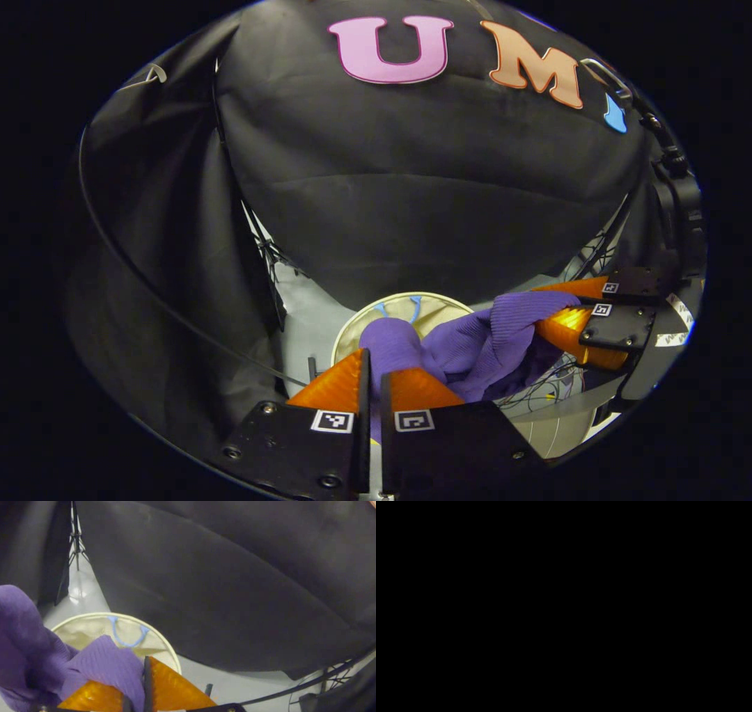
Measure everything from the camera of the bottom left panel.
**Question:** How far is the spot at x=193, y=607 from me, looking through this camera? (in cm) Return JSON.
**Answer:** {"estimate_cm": 72.4}

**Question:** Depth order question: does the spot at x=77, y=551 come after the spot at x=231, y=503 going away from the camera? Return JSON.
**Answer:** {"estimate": true}

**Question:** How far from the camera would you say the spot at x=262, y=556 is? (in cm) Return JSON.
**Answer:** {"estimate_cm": 50.3}

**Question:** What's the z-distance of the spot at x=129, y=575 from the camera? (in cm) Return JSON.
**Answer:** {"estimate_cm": 72.1}

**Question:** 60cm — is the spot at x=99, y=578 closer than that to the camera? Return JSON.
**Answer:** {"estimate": false}

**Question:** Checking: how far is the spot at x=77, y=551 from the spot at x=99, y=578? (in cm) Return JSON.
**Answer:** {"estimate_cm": 18.5}

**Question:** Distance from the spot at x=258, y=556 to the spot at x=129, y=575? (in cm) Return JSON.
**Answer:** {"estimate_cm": 48.9}

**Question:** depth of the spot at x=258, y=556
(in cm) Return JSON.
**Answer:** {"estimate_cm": 50.4}

